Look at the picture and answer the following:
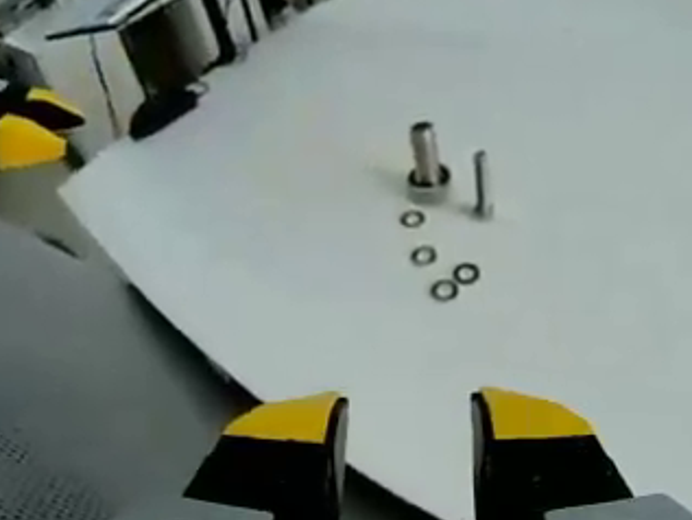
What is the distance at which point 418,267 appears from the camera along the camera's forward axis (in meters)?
0.332

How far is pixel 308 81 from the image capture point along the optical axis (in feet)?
1.870

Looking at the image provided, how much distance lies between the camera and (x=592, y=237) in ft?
1.004

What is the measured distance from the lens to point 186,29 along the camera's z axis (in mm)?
2078

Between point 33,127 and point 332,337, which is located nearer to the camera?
point 33,127

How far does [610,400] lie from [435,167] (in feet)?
0.719

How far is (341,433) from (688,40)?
26.29 inches

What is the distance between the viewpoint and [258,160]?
475mm

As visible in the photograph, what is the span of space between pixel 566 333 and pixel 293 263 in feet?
0.687

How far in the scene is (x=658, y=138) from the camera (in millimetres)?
351

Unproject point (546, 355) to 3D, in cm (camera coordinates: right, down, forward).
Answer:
(12.1, 6.2, 26.2)

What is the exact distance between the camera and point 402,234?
0.357m

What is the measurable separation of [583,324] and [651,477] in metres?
0.111

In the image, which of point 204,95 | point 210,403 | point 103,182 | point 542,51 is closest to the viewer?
point 210,403

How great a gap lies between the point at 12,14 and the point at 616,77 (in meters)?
4.822

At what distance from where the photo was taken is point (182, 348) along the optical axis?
351 millimetres

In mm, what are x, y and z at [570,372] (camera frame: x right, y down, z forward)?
(132, 72, 249)

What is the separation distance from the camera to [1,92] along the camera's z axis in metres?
0.243

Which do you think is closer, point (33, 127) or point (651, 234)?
point (33, 127)

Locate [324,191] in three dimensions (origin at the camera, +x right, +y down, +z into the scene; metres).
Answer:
(-0.020, -0.062, 0.415)

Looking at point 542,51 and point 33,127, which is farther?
point 542,51

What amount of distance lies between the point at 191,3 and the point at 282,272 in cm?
220.3

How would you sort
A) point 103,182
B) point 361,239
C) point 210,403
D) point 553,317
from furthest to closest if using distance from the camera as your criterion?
point 103,182
point 361,239
point 210,403
point 553,317
